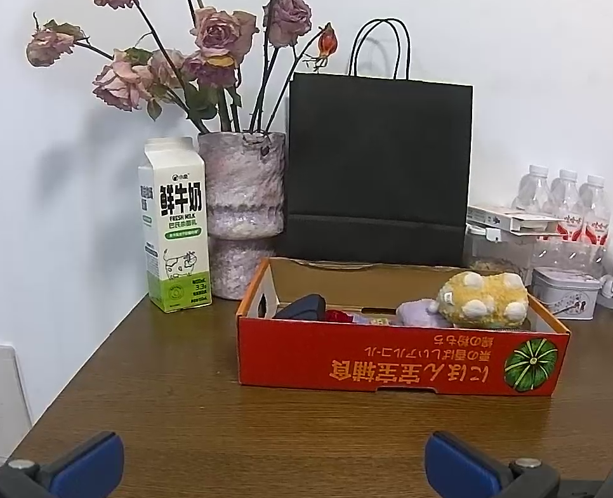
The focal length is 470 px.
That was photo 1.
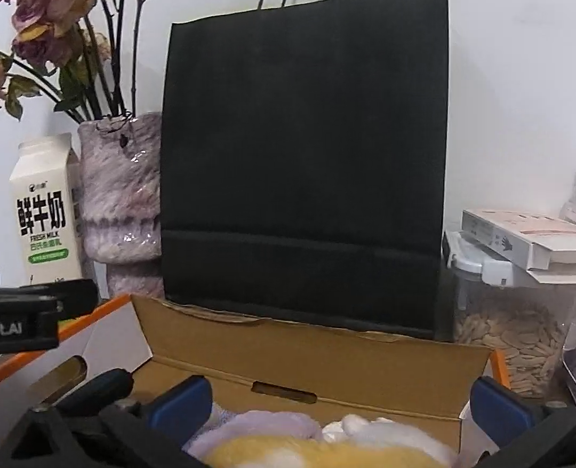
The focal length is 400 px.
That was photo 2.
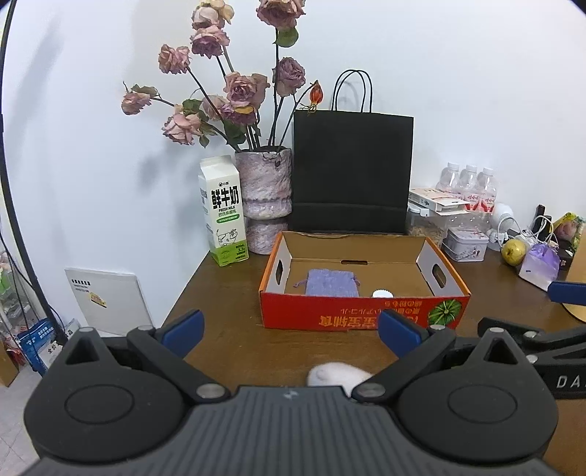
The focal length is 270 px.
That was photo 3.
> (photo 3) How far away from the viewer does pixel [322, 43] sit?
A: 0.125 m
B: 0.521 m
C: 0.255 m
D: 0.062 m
B: 0.521 m
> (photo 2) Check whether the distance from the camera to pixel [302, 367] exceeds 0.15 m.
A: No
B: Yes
B: Yes
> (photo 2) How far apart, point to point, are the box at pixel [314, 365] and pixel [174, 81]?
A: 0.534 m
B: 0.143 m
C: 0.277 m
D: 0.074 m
C: 0.277 m
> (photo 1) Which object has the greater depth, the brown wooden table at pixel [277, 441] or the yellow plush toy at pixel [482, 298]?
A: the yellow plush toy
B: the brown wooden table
A: the yellow plush toy
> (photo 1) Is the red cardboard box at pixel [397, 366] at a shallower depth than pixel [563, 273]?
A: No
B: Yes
B: Yes
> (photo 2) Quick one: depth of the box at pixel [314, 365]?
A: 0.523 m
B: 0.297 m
B: 0.297 m
